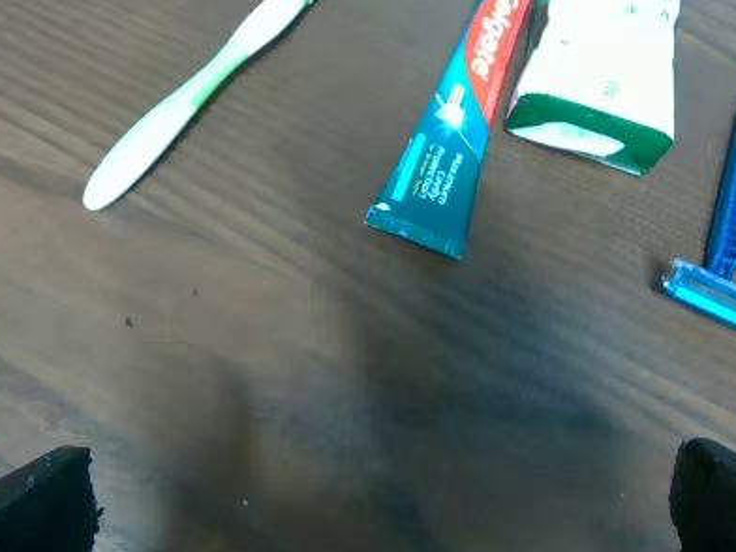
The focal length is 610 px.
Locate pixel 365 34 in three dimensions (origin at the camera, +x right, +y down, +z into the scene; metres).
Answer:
(-0.001, -0.098, 0.244)

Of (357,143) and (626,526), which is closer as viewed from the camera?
(626,526)

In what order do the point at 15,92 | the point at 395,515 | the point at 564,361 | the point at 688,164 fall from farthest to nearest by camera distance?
the point at 688,164 → the point at 15,92 → the point at 564,361 → the point at 395,515

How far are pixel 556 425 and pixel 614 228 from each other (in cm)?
7.7

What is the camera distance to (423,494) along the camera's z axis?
0.172 m

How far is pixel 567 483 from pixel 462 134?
11.8 cm

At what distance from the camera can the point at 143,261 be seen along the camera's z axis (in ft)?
0.631

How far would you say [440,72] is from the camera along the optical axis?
9.46 inches

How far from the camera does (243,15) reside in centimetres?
24.2

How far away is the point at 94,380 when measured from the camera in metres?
0.175

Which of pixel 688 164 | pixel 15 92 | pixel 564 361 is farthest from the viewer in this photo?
pixel 688 164

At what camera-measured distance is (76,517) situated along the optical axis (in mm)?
91

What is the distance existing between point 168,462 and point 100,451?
0.019 m

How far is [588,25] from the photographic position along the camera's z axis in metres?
0.220

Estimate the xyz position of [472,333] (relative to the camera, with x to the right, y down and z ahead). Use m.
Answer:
(0.033, 0.018, 0.194)

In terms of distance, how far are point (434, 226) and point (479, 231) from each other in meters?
0.019

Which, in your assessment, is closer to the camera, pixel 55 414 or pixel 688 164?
pixel 55 414

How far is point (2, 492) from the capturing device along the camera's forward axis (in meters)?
0.076

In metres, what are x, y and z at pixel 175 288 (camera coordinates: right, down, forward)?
(-0.060, 0.004, 0.190)

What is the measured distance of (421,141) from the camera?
210mm

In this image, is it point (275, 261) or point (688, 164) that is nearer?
point (275, 261)

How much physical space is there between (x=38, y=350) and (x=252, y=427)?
66 mm

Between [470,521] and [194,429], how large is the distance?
8.1 cm
